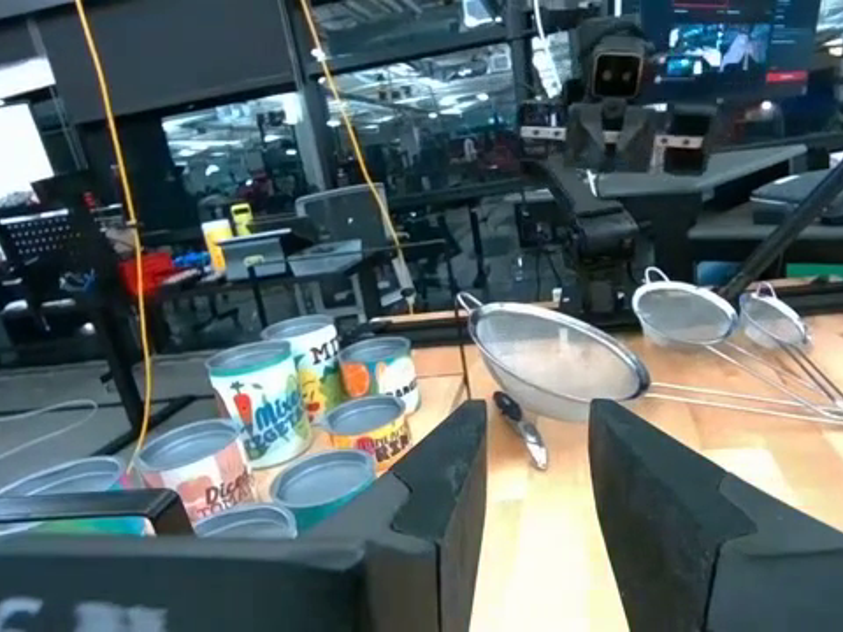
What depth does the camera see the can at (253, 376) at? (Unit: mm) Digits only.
420
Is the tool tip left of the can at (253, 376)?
nope
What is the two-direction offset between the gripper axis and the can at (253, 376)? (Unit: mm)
left by 180; down by 126
